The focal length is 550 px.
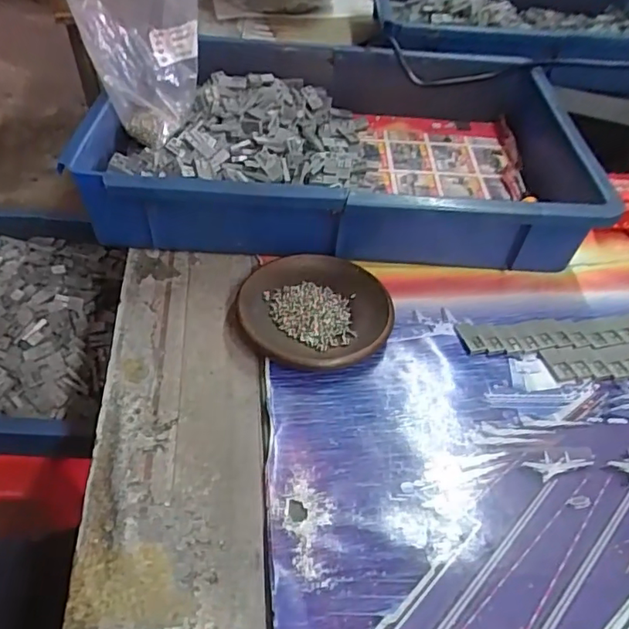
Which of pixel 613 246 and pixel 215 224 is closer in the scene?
pixel 215 224

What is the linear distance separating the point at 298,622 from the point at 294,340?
0.597ft

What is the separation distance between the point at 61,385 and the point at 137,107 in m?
0.268

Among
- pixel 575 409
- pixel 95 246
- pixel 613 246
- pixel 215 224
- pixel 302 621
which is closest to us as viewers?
pixel 302 621

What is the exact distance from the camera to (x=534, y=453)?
0.356 m

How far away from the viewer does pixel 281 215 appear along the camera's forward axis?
0.421 m

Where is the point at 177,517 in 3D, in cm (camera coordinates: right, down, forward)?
(-7.7, 11.4, 31.3)

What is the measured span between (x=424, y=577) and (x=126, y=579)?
0.157 m

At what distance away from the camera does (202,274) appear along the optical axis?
456 millimetres

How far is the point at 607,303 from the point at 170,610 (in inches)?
15.56

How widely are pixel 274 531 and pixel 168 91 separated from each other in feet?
1.351

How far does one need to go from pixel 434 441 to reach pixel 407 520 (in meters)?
0.058

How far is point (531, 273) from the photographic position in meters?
0.473

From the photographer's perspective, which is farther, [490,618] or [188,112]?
[188,112]

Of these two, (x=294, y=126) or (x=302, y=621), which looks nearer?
(x=302, y=621)

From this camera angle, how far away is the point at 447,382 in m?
0.391

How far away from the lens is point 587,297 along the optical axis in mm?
462

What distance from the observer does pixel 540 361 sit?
0.408 m

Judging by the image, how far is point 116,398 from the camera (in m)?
0.366

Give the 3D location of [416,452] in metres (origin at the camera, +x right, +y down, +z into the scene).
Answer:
(0.065, 0.087, 0.351)

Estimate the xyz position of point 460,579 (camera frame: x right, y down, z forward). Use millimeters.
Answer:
(78, 143, 298)

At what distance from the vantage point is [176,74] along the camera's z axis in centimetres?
52.5

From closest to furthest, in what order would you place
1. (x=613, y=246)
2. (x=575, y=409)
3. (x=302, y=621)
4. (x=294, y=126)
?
(x=302, y=621) → (x=575, y=409) → (x=613, y=246) → (x=294, y=126)
